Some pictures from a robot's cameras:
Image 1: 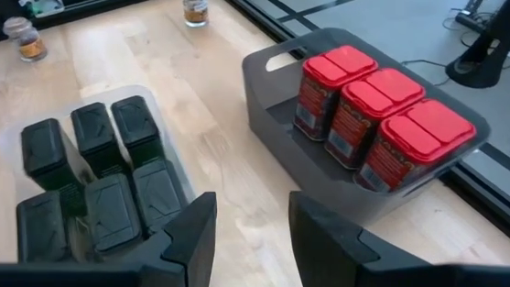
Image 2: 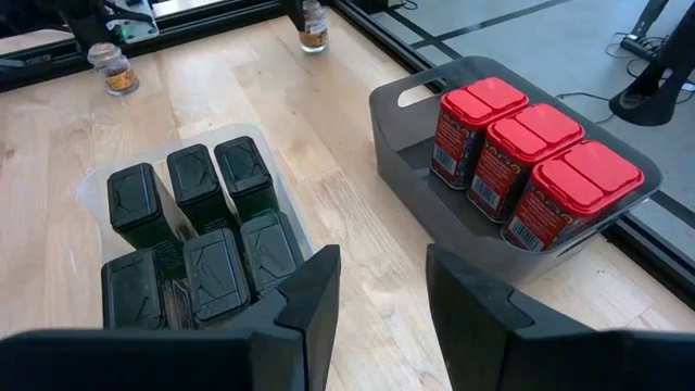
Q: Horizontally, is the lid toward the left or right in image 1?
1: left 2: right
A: 2
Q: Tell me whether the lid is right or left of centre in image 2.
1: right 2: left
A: 1
